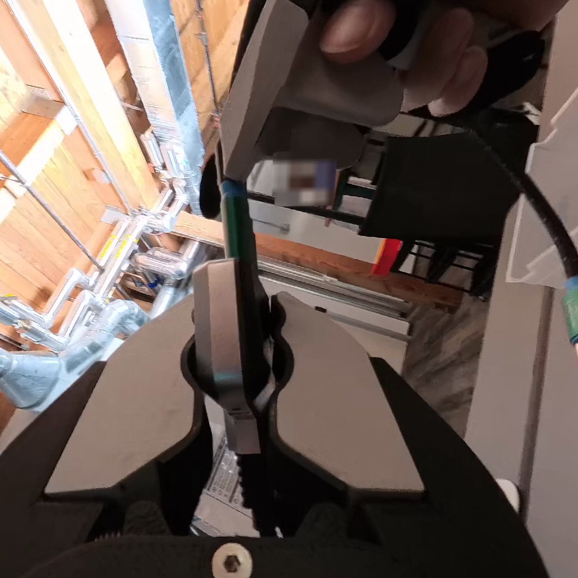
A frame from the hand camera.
Hey, which is nearer the camera, the point at column 64, row 419 or the point at column 404, row 277?
The point at column 64, row 419
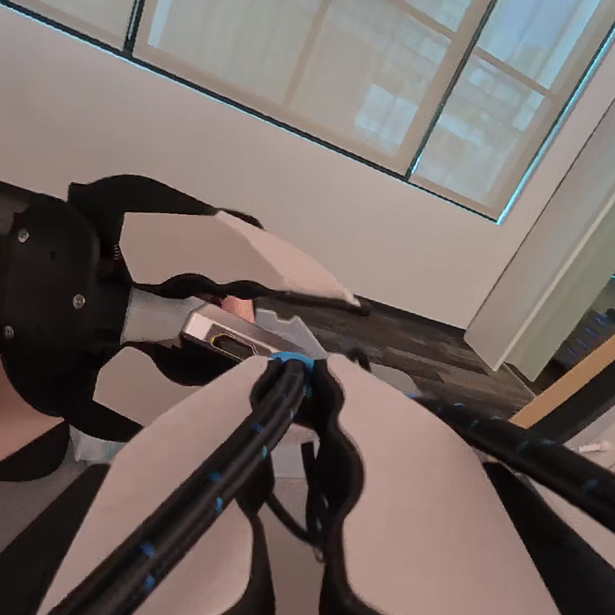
Hey, which is nearer the camera, the point at column 307, row 466 or the point at column 129, row 522?
The point at column 129, row 522
